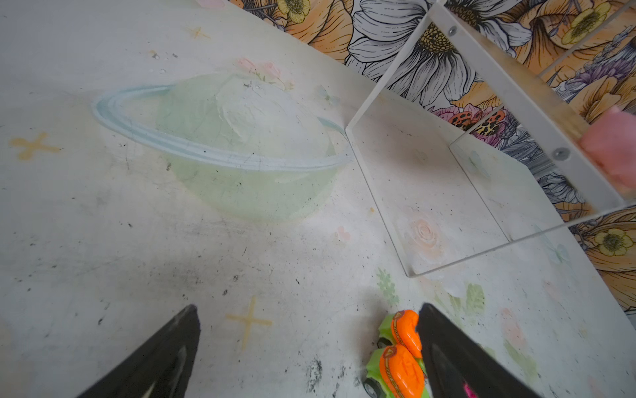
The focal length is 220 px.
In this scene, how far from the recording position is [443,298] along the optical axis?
0.25 metres

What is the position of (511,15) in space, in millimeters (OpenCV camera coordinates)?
(365, -297, 404)

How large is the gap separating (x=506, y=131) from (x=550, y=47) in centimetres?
21.4

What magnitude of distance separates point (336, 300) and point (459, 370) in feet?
0.42

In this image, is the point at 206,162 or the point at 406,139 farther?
the point at 406,139

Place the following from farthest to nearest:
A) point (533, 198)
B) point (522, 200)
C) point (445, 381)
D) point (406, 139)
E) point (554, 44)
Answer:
point (533, 198) → point (522, 200) → point (554, 44) → point (406, 139) → point (445, 381)

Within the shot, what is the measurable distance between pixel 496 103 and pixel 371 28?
373mm

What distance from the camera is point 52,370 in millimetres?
110

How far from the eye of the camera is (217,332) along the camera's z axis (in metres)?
0.15

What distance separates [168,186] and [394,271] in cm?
22.9

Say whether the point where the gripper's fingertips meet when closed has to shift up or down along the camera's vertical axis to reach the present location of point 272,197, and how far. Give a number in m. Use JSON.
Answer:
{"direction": "up", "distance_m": 0.046}

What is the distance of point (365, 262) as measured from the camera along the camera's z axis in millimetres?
229

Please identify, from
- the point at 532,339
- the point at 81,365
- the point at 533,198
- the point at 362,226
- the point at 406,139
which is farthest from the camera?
the point at 533,198

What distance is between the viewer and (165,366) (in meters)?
0.07

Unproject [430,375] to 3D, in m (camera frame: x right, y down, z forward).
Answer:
(0.048, 0.068, 0.088)

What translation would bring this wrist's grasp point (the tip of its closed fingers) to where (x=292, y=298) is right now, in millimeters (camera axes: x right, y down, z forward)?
(-14, 29, 85)

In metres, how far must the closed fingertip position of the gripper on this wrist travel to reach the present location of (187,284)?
0.10

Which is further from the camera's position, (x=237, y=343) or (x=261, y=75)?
(x=261, y=75)

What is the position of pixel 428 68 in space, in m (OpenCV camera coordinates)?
(0.253, -0.245, 0.479)

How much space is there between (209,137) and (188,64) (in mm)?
100

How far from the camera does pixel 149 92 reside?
0.697ft

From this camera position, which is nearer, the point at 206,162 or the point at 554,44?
the point at 206,162

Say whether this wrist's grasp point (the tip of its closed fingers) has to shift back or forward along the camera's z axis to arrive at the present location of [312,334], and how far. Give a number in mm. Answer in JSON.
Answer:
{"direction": "forward", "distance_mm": 78}

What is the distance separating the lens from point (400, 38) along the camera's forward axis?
43.2cm

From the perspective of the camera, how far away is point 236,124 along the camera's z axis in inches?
9.53

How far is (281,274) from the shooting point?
184 millimetres

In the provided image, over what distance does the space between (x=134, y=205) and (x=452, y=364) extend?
0.657 feet
